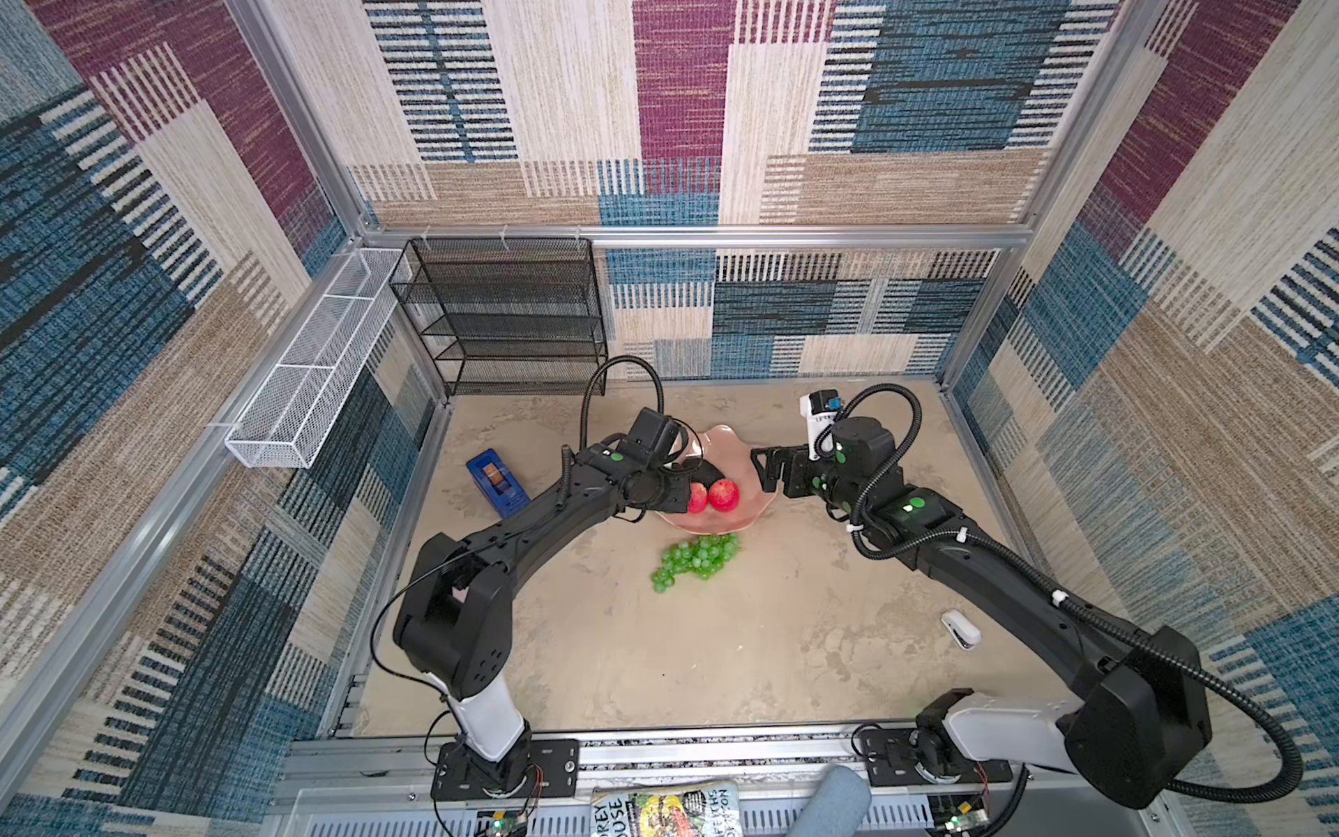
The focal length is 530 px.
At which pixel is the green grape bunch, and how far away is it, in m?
(701, 556), 0.900 m
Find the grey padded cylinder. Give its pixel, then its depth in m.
(839, 802), 0.696 m
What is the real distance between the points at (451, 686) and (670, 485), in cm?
41.0
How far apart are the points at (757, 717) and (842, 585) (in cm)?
26.9
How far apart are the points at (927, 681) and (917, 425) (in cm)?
46.1
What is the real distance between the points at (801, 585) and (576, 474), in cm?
51.2
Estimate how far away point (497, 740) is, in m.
0.615
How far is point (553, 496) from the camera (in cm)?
56.6
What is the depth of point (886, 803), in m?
0.725
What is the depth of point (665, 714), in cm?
79.8
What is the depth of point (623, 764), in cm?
76.5
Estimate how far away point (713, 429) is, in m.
1.070
